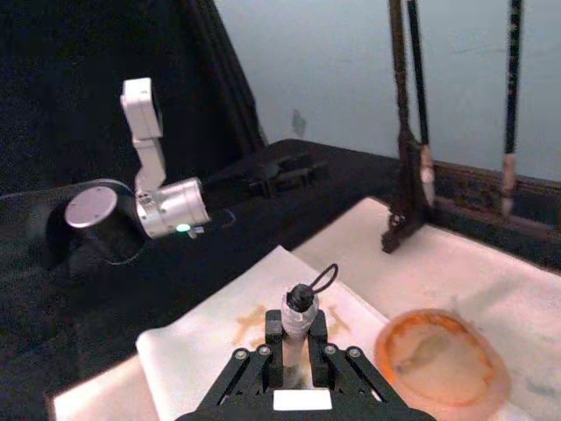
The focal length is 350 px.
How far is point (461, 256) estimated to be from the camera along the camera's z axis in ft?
1.29

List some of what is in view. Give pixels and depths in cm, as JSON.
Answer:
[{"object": "inkstone", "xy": [443, 361], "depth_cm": 28.6}, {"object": "whitish end cap", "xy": [298, 323], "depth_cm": 14.1}]

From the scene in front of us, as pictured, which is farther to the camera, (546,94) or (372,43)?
(372,43)

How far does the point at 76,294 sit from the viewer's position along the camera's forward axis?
593 millimetres

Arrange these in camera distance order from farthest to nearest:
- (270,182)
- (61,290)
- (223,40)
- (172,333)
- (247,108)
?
(247,108) → (223,40) → (61,290) → (172,333) → (270,182)

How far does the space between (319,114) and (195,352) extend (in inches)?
22.77

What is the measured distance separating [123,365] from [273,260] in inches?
8.93

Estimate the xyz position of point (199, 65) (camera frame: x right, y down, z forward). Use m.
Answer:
(-0.213, -0.392, 0.925)

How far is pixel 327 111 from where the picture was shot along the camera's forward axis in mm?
755

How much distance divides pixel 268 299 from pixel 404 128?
256 mm

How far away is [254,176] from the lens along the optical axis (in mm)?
406

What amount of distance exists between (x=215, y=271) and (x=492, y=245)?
0.37 metres

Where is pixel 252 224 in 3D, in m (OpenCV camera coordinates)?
(-0.044, 0.025, 0.601)

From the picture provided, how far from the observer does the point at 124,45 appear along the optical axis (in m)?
0.81

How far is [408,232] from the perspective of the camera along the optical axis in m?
0.44

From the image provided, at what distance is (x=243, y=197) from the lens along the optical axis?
0.41 metres

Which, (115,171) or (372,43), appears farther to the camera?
(115,171)

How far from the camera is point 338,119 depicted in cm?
73.8
